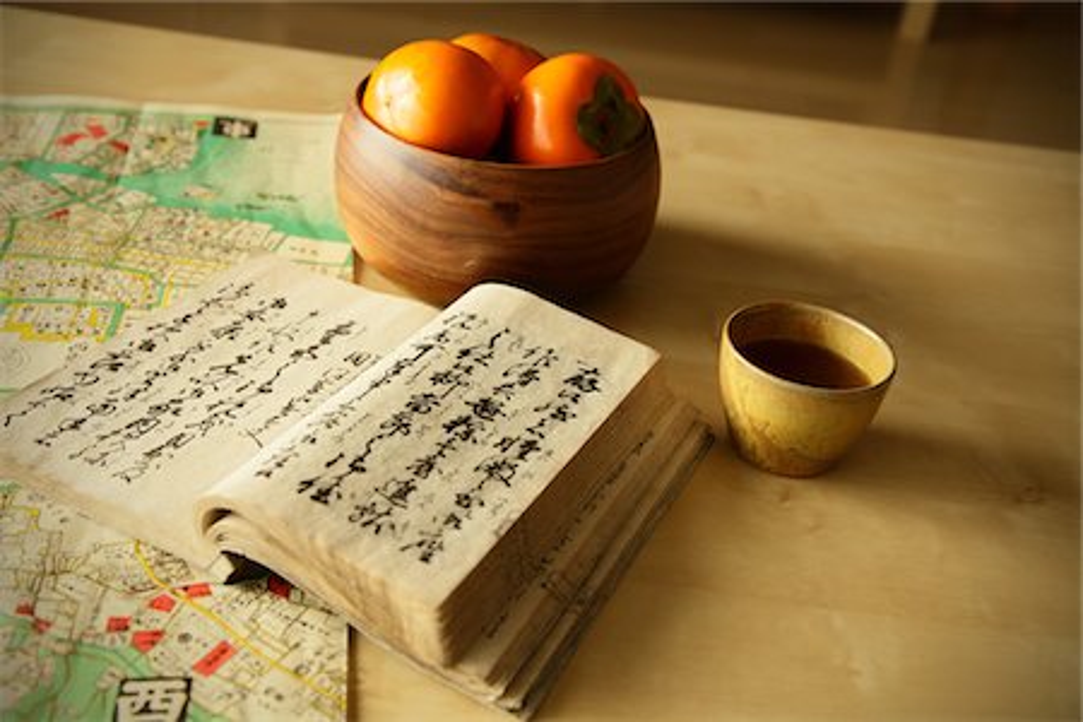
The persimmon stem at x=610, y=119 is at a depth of 34 in.
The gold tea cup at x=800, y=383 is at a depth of 32 in.
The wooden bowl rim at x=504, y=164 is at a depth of 33 in.
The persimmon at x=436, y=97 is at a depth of 33 in.
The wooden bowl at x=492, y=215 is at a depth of 34 in.
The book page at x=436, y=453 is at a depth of 29 in.
